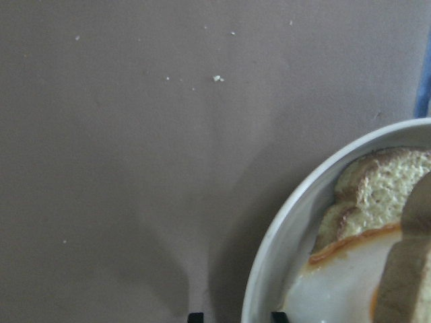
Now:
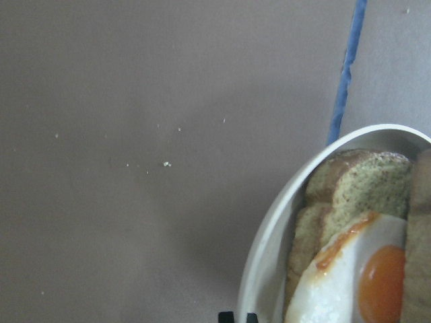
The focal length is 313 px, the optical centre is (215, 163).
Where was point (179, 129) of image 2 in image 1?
[234, 33]
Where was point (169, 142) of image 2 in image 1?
[220, 50]
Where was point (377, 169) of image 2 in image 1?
moved
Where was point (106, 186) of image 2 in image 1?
[141, 105]
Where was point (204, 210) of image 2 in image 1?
[266, 142]
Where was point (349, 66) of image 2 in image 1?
out of view
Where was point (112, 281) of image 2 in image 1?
[151, 230]
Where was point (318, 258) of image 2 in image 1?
moved
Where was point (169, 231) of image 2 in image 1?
[222, 167]
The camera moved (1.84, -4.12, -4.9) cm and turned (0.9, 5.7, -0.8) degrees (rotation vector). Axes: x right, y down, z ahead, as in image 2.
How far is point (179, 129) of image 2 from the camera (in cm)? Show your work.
Same point in image 1: (234, 33)
Lens distortion: small
Without the rotation = (234, 33) rotated by (-0.9, -5.7, 0.8) degrees = (205, 39)
Shift in y = 39 - 129 = -90 px
Pixels from centre = 39 - 163 = -124 px
Depth = (focal length × move down - pixels from centre × move ahead) / shift = (313 × (-4.12) - (-124) × (-4.9)) / (-90) = (-1289.56 - 607.6) / (-90) = -1897.16 / (-90) = 21.1 cm
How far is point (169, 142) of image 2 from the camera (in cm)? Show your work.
Same point in image 1: (220, 50)
Lens distortion: small
Without the rotation = (220, 50) rotated by (-0.9, -5.7, 0.8) degrees = (190, 55)
Shift in y = 55 - 142 = -87 px
Pixels from centre = 55 - 163 = -108 px
Depth = (focal length × move down - pixels from centre × move ahead) / shift = (313 × (-4.12) - (-108) × (-4.9)) / (-87) = (-1289.56 - 529.2) / (-87) = -1818.76 / (-87) = 20.9 cm
